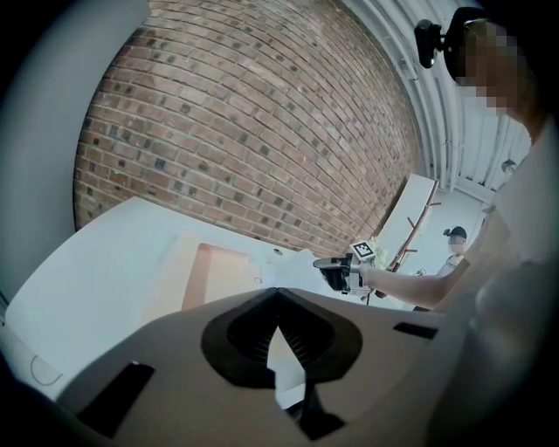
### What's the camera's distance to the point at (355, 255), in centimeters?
35.5cm

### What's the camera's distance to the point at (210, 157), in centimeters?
47.3cm

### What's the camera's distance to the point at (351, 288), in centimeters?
31.7cm

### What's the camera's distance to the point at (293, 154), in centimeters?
58.7cm

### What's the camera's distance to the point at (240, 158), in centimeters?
51.8cm

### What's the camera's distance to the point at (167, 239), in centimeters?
35.2cm

